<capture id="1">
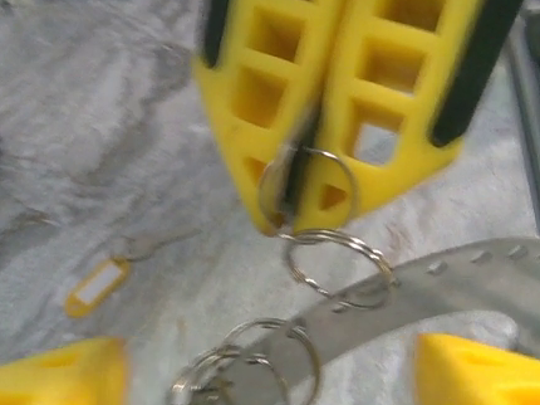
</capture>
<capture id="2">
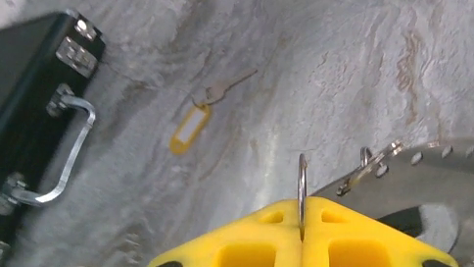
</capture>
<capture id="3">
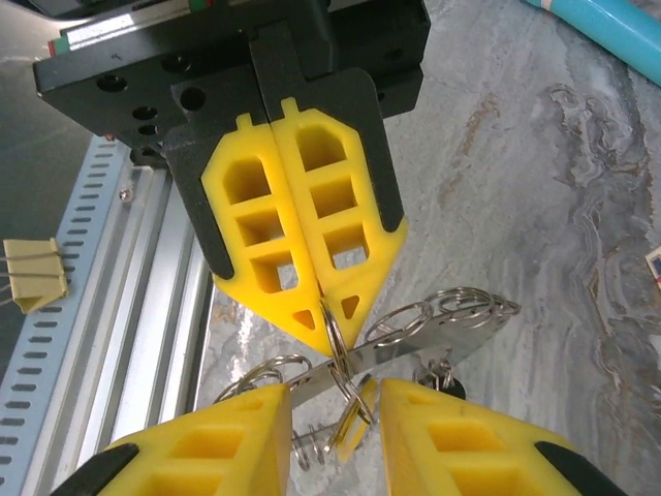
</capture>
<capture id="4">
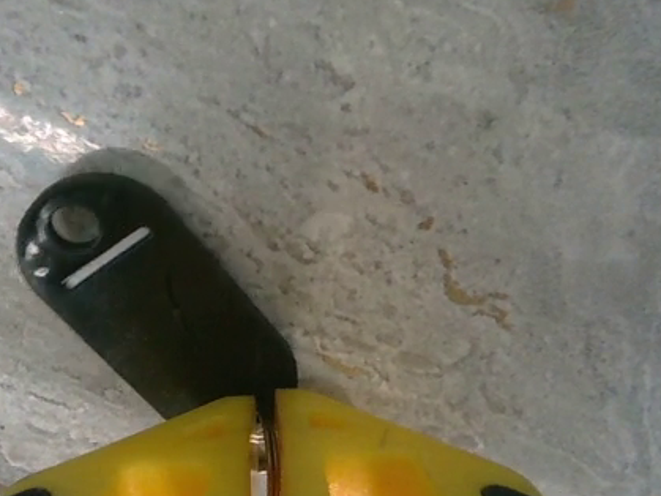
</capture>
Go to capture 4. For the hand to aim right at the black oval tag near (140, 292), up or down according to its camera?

up

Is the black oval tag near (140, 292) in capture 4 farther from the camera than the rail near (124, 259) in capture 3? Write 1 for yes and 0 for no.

0

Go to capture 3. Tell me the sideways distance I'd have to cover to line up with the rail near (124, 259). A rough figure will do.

left: 160 mm

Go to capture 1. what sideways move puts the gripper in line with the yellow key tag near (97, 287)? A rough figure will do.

left: 109 mm

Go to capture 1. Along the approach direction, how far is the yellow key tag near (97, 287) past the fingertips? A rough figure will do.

188 mm

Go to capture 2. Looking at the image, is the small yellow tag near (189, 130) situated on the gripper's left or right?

left

